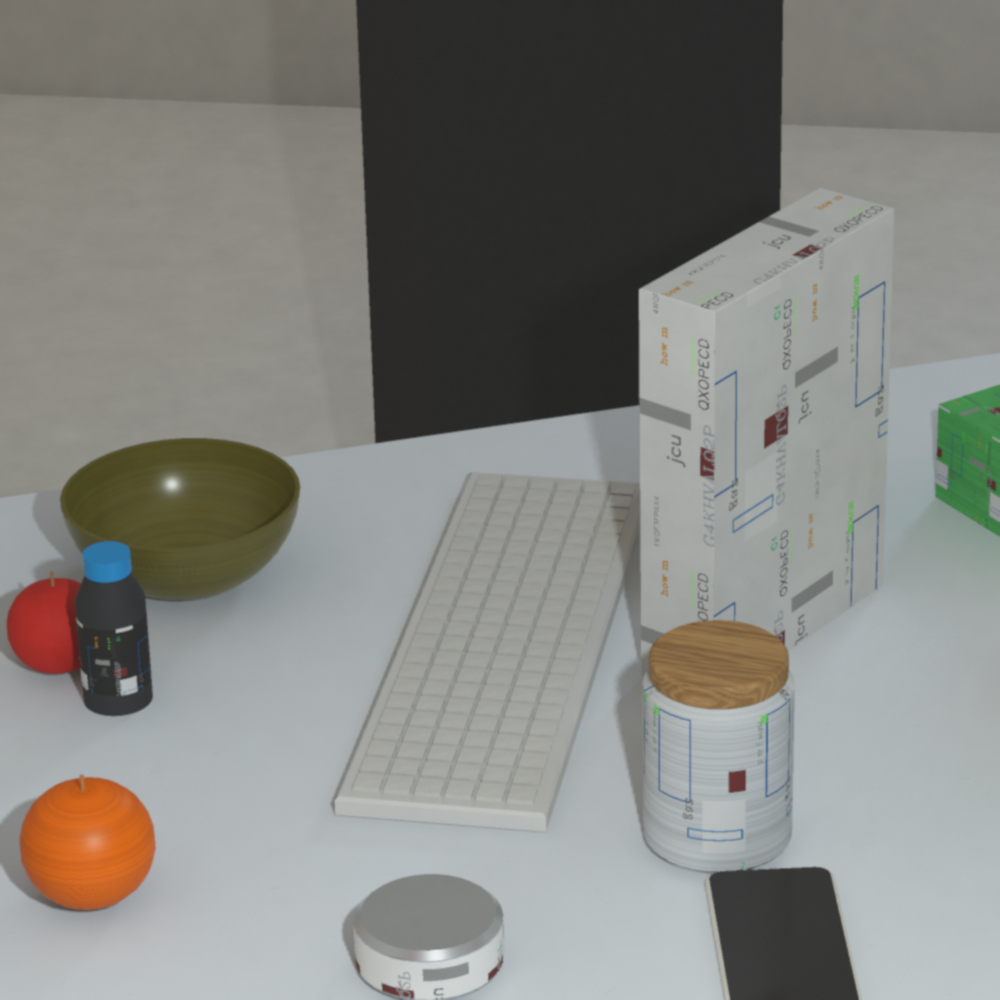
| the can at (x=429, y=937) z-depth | 2.09 meters |
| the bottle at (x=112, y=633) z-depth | 2.35 meters |
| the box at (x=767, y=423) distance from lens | 2.32 meters |
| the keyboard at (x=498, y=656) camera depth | 2.40 meters |
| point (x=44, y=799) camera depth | 2.16 meters |
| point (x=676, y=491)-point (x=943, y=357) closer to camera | point (x=676, y=491) |
